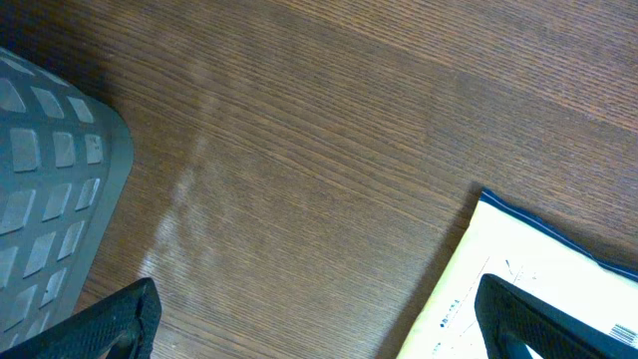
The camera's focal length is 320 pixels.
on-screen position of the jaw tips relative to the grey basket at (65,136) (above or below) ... below
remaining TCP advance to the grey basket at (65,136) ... 9.7 cm
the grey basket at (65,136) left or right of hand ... left
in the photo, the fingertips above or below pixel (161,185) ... below
